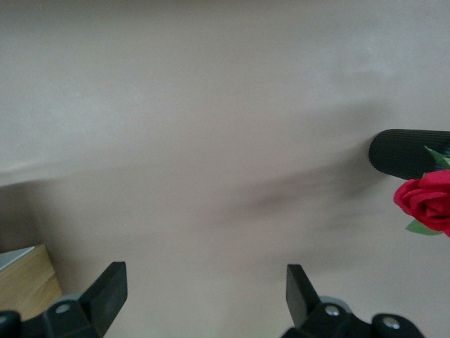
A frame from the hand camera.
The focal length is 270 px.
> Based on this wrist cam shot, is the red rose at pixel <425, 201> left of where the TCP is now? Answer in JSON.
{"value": false}
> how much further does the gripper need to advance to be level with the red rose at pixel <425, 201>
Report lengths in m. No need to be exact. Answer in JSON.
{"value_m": 0.09}
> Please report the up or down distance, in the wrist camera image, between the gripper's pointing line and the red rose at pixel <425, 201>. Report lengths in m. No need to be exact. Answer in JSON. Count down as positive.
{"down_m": -0.02}
